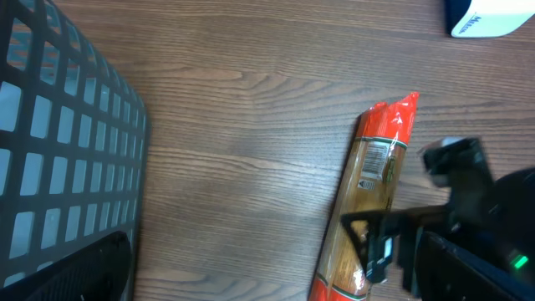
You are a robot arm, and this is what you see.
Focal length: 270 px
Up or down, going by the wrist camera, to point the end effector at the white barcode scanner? up
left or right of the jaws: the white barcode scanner right
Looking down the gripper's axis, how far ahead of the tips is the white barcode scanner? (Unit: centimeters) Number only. 32.5
